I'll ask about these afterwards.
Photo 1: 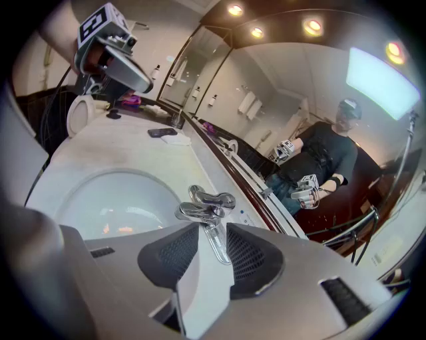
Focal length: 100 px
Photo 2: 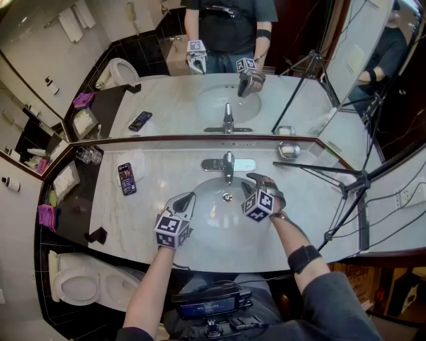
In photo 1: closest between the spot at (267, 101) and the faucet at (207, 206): faucet at (207, 206)
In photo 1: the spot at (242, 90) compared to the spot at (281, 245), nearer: spot at (281, 245)
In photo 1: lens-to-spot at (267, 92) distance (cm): 139
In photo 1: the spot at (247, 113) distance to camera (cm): 152
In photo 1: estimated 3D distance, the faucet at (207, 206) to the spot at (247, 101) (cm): 174
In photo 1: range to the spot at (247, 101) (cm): 136
